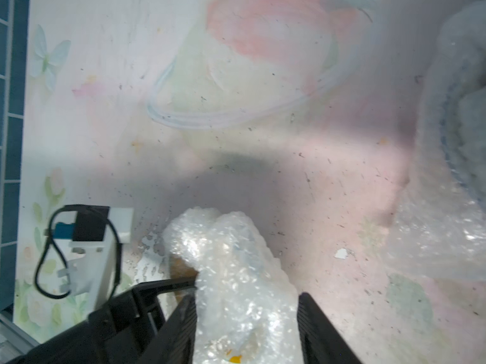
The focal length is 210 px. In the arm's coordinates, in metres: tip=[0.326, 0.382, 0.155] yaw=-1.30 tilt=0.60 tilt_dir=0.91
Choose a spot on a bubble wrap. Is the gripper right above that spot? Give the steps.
Bubble wrap: pixel (246, 292)
Going straight down, the gripper lands at: (291, 230)
Error right in the picture ≈ -0.019 m
Error up in the picture ≈ -0.026 m
Picture right, in the arm's axes = (cos(yaw), sin(yaw)) = (cos(-1.30), sin(-1.30)) = (0.267, -0.964)
Picture up, in the arm's axes = (-sin(yaw), cos(yaw)) = (0.964, 0.267)
Move = error right × picture right + error up × picture up = -0.019 × (0.267, -0.964) + (-0.026) × (0.964, 0.267) = (-0.030, 0.011) m
New position = tip + move = (0.326, 0.382) + (-0.030, 0.011) = (0.296, 0.393) m
Length of the move = √((-0.030)² + 0.011²) = 0.032 m
Lined up (within 0.02 m)? 0.032 ≥ 0.02, so no
